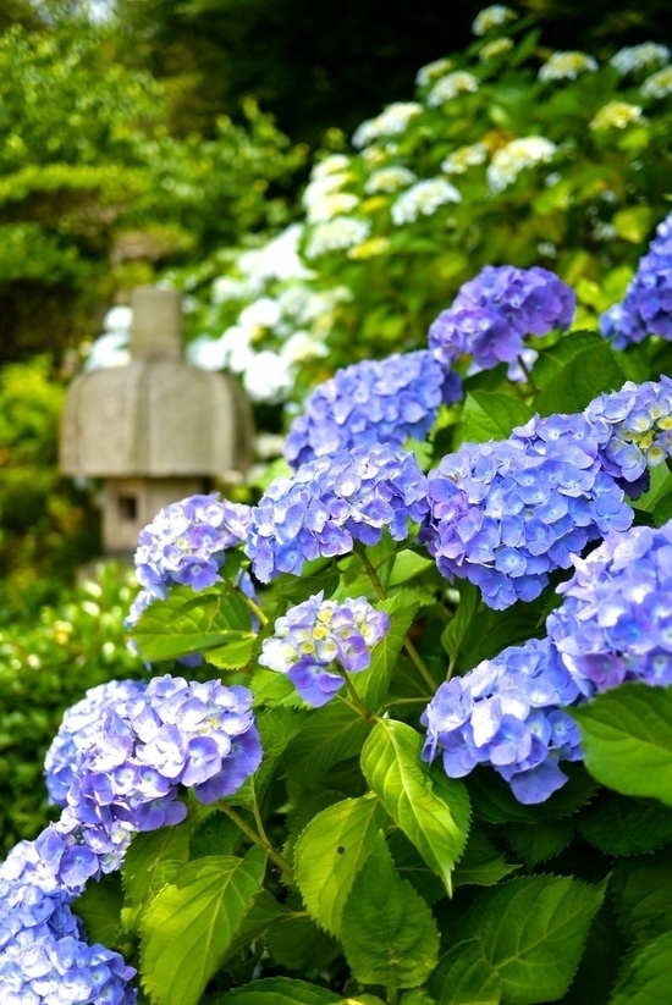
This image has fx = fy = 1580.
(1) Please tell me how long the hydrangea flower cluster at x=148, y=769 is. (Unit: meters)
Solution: 0.18 m
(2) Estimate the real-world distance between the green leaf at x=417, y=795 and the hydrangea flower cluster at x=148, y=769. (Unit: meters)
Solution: 0.18 m
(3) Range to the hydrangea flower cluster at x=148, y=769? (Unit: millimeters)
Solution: 1051 mm
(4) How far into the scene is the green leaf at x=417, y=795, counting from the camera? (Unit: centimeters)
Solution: 104 cm
